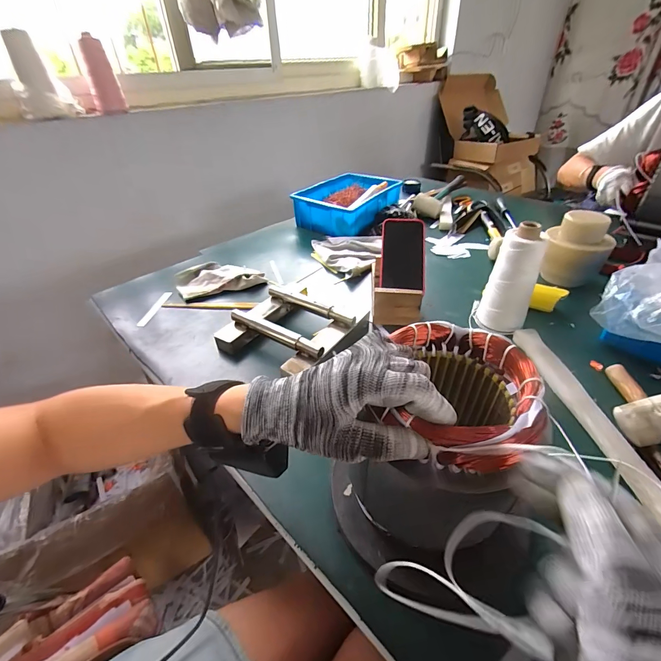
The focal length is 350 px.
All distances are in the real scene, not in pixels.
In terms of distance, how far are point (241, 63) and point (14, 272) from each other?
980mm

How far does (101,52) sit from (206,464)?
115.5 cm

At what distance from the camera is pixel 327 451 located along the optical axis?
0.23 metres

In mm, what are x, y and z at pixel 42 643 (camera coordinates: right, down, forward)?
(-377, 410, 452)

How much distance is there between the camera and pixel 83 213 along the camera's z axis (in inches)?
41.69

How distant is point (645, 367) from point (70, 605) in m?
0.89

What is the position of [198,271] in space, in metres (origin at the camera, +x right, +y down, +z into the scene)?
(-0.275, -0.124, 0.720)

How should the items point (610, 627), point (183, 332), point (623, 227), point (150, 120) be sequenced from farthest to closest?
1. point (150, 120)
2. point (623, 227)
3. point (183, 332)
4. point (610, 627)

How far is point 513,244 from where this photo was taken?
502 mm

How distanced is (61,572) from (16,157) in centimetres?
98.6

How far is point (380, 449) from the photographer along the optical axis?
224mm

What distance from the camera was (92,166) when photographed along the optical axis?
0.97m

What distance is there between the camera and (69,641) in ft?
1.48

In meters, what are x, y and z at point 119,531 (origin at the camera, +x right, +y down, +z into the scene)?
(-0.417, 0.396, 0.684)

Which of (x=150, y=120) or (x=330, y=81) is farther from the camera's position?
(x=330, y=81)

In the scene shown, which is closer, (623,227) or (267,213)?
(623,227)

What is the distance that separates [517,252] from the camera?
19.79 inches

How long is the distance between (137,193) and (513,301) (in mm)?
1085

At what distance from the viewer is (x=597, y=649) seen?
0.419ft

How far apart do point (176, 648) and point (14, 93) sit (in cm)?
111.5

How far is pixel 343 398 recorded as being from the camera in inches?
9.00

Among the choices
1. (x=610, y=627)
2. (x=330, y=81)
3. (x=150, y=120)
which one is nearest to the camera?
(x=610, y=627)

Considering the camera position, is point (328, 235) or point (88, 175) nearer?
point (328, 235)
